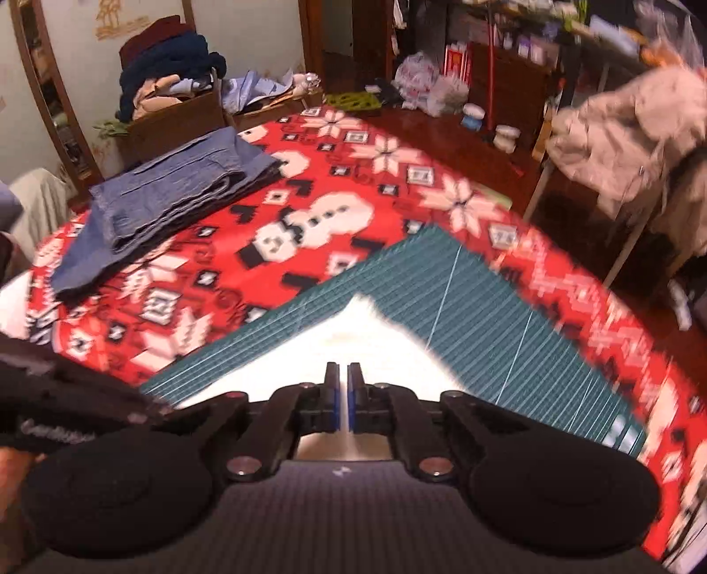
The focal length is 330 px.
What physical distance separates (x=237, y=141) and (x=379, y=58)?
208.6 cm

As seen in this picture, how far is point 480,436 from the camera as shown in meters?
0.063

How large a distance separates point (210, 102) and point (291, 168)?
1.075m

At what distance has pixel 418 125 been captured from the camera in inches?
60.07

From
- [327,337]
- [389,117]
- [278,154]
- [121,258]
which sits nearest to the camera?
[327,337]

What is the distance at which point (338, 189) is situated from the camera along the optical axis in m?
0.365

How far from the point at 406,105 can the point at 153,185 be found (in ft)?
5.730

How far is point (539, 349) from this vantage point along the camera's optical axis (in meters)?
0.233

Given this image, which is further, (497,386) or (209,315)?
(209,315)

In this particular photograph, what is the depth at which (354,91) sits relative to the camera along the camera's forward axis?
1.774m

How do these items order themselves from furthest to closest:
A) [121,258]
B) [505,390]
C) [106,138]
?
[106,138], [121,258], [505,390]

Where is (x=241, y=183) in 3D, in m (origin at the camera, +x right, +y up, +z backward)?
(-0.115, 0.125, -0.355)

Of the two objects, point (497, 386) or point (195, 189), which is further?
point (195, 189)

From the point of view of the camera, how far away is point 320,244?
1.026ft

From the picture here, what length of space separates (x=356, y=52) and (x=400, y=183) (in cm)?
269.4

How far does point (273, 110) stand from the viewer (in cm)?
132.1

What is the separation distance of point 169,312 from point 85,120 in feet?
5.272

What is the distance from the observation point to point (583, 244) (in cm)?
98.6

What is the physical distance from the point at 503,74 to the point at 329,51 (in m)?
1.982

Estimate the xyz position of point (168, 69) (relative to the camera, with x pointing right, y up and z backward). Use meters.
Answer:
(-0.698, 0.897, -0.969)

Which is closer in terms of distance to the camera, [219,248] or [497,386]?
[497,386]

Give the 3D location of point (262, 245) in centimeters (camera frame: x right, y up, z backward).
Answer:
(-7.7, 4.4, -31.5)

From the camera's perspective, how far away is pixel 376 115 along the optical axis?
159.7cm
